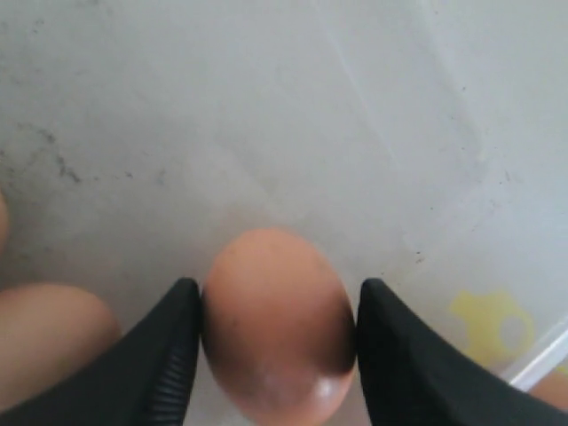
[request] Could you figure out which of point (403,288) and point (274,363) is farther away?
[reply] point (403,288)
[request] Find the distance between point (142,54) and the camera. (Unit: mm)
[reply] 134
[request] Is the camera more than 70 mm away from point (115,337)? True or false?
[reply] True.
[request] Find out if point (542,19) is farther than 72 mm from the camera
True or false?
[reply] True.
